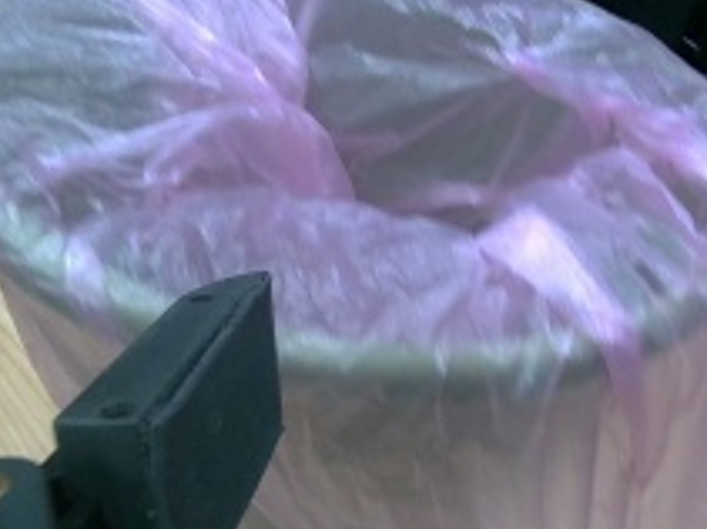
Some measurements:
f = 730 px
In camera coordinates, the point at x=427, y=185 has a depth of 0.240 m.
In camera coordinates, the point at x=75, y=88 has a depth of 0.181 m.
In camera coordinates, the point at x=373, y=179 has a depth of 0.246 m.
In camera coordinates, the point at x=400, y=28 has a depth of 0.239 m.
In camera coordinates, the point at x=671, y=38 has a depth of 1.503 m.
In camera coordinates, the point at x=25, y=426 has a depth of 0.346 m.
The camera is separated from the point at x=152, y=105 by 0.184 m.
Measured in 3D, the distance from the point at x=75, y=88 to the point at x=152, y=105 is 0.017 m.
